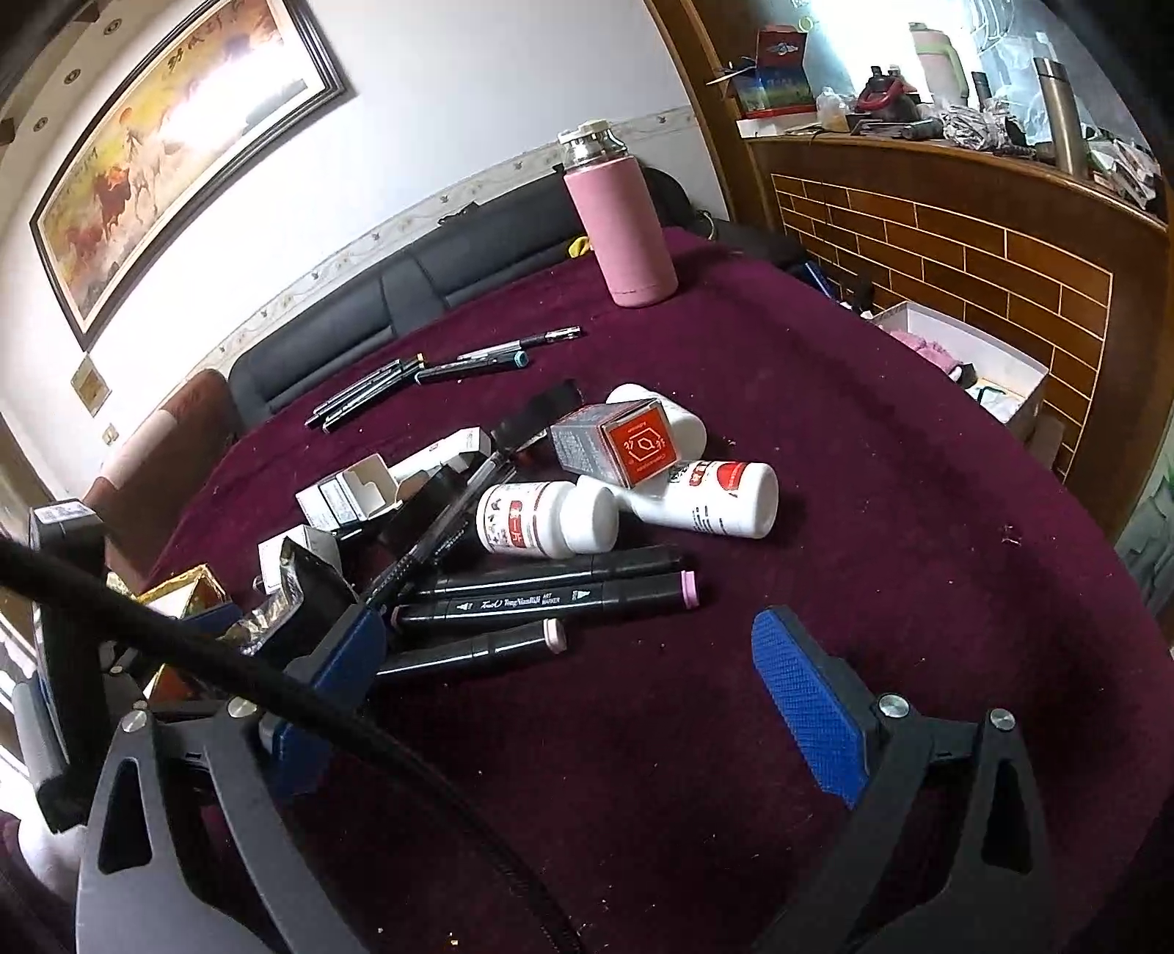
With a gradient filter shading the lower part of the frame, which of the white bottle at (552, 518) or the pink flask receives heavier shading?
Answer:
the white bottle
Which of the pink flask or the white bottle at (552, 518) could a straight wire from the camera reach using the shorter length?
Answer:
the white bottle
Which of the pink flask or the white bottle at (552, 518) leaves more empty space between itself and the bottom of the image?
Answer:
the pink flask
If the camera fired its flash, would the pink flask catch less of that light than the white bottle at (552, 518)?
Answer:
yes
